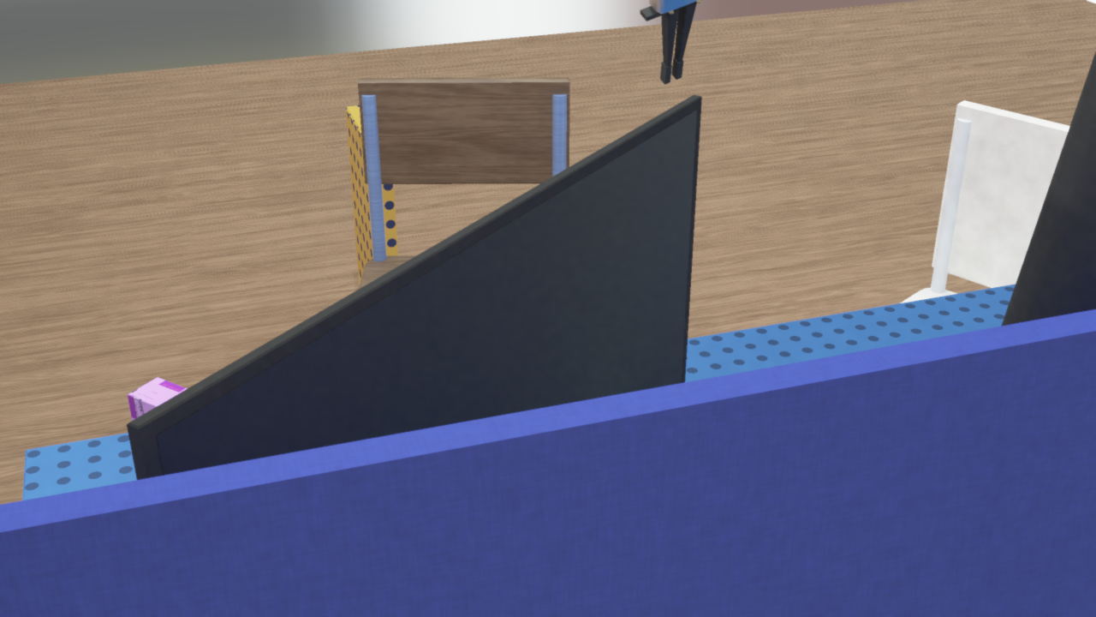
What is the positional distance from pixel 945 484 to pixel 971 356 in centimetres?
7.9

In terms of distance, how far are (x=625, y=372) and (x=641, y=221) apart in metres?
0.127

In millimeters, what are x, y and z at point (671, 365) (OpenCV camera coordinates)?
(108, 50, 1093)

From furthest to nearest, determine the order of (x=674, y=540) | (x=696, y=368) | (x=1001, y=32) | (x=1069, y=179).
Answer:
(x=1001, y=32) > (x=696, y=368) > (x=1069, y=179) > (x=674, y=540)

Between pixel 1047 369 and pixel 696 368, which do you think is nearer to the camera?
pixel 1047 369

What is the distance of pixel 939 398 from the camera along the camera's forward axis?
2.114ft

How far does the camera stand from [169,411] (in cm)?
59.3

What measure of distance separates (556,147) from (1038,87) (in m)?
3.374

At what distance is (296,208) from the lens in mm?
4068

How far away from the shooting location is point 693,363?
1.591 metres

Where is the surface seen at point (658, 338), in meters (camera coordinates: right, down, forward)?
(0.093, 0.026, 1.055)

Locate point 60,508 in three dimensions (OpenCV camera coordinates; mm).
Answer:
(-203, 83, 523)

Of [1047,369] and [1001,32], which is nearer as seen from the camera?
[1047,369]

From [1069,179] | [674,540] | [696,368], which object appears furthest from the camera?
[696,368]

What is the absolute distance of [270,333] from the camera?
10.911 ft

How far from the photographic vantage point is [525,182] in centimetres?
258.5

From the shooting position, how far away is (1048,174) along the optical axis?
2.285m

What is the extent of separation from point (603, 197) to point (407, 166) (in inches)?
67.14

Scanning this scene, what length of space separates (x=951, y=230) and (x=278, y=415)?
6.678 ft

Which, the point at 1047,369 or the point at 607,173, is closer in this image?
the point at 1047,369

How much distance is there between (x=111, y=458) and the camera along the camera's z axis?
1.406 meters

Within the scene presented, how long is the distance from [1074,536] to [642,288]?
387 mm

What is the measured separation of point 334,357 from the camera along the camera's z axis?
0.688 m
